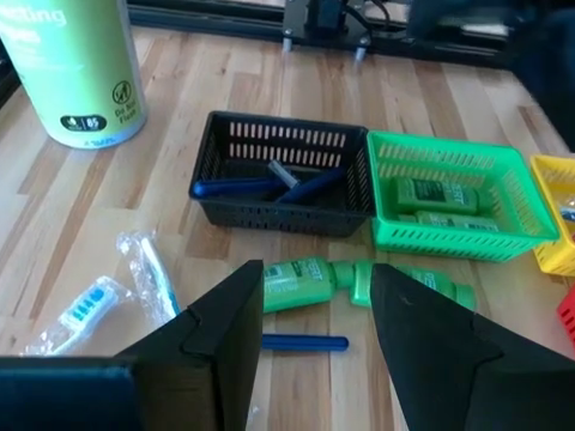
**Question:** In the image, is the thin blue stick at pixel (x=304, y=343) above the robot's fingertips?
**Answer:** No.

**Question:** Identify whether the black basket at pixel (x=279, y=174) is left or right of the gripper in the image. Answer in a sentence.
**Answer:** To grasp the black basket at pixel (x=279, y=174), the jaws have to slide left.

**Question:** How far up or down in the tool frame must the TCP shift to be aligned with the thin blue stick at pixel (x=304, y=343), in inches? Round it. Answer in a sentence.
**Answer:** The gripper's vertical error to the thin blue stick at pixel (x=304, y=343), expressed in its own frame, is 5 in down.

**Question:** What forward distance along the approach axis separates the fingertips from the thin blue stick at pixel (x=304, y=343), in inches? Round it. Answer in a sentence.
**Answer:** The remaining forward travel before the fingers are even with the thin blue stick at pixel (x=304, y=343) is 6 in.

